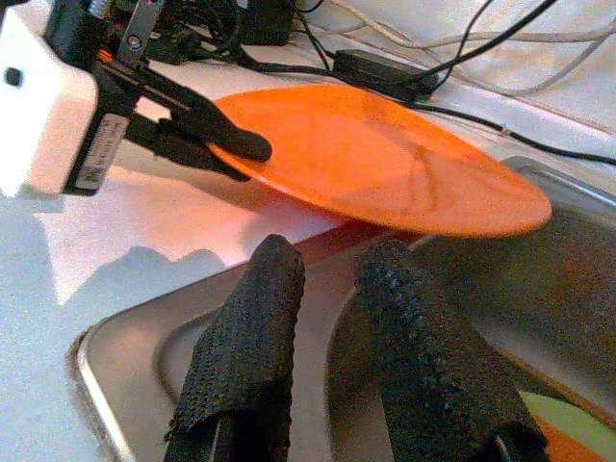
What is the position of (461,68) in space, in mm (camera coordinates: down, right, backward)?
(-193, 188, -461)

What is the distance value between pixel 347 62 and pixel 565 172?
295 mm

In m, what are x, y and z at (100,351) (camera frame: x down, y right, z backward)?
(0.043, -0.071, -0.131)

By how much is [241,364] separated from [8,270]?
15.6 cm

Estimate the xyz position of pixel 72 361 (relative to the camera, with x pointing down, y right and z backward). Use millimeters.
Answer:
(46, -80, -130)

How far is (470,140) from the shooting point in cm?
40.5

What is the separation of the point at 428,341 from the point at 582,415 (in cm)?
36.3

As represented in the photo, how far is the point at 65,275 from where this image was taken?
0.167 meters

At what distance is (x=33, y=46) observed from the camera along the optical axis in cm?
12.0

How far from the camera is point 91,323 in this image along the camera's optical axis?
5.85 inches

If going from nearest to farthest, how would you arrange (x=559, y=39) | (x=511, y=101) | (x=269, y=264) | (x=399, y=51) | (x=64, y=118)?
(x=269, y=264) < (x=64, y=118) < (x=559, y=39) < (x=511, y=101) < (x=399, y=51)

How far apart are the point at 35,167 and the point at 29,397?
74 millimetres

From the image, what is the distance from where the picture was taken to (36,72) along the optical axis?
118 millimetres

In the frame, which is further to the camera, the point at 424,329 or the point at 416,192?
the point at 416,192

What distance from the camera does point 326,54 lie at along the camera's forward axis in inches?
22.14

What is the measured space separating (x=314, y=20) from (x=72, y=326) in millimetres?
589

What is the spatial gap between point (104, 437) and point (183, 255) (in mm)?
89

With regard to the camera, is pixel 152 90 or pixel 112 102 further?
pixel 152 90

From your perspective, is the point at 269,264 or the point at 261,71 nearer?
the point at 269,264

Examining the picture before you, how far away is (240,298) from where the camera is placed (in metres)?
0.076

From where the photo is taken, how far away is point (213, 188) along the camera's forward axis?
0.237 m

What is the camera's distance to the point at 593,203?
1.059ft

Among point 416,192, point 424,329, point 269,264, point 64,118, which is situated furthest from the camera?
point 416,192
